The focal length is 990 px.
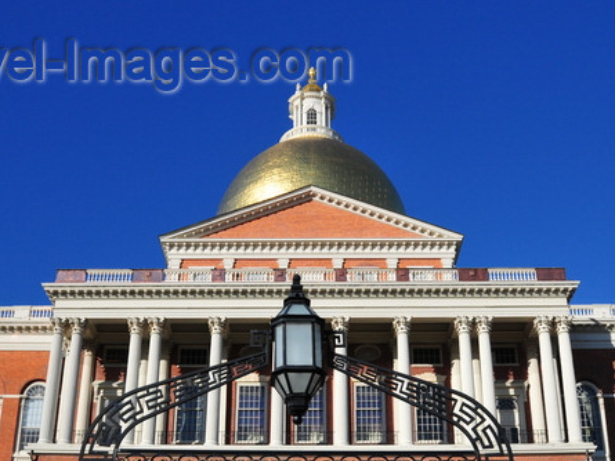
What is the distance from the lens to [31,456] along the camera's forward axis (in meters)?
41.4

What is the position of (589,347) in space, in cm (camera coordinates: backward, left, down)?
(-4743, -1349, 559)

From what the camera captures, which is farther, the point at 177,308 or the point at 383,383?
the point at 177,308

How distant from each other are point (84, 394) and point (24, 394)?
416cm

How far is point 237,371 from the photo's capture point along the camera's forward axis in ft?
26.9

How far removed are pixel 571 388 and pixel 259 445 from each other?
45.6 feet

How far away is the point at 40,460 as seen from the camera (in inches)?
1620

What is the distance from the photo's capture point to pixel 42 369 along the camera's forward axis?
47748mm

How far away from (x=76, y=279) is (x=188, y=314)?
5.31 m

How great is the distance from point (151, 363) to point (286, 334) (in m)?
37.0

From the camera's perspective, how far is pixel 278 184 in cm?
5522

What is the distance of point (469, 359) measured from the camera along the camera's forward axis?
43737mm

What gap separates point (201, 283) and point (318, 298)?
5.30 meters

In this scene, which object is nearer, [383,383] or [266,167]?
[383,383]

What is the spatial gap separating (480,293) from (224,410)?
492 inches

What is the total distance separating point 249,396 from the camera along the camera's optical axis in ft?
149

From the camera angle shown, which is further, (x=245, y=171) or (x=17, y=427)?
(x=245, y=171)

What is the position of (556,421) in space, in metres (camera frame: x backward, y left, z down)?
(-42.28, -10.66, 8.19)

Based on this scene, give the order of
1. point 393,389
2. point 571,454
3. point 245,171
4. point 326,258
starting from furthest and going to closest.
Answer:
point 245,171, point 326,258, point 571,454, point 393,389

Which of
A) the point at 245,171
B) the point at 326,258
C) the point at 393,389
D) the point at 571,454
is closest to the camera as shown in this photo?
the point at 393,389

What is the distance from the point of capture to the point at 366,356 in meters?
46.1

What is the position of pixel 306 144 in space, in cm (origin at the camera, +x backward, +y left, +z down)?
(-5828, 8, -503)

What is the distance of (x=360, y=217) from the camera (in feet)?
166
